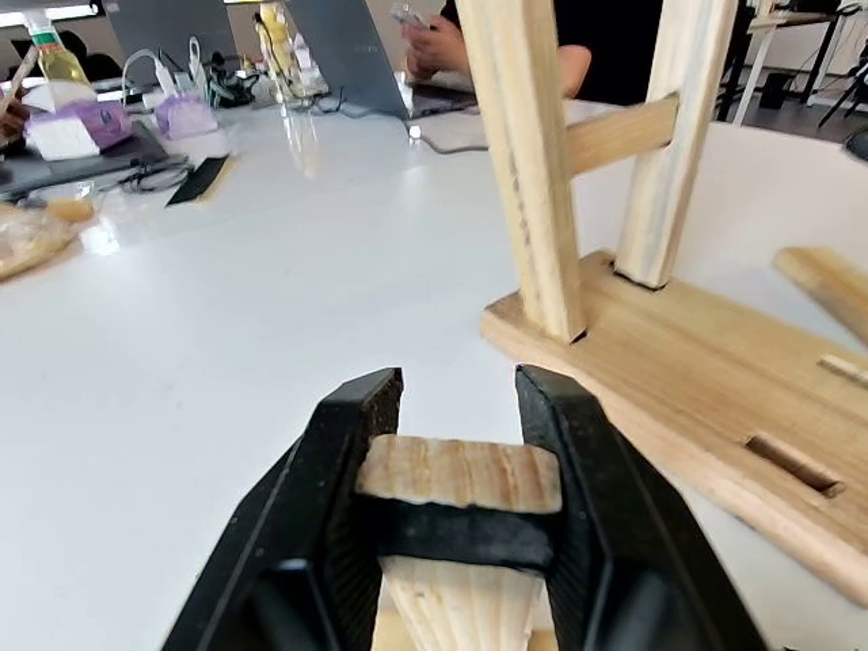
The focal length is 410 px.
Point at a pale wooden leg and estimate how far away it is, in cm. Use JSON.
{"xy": [510, 41], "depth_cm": 15.7}
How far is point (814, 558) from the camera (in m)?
0.159
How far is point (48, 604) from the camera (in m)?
0.173
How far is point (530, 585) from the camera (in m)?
0.069
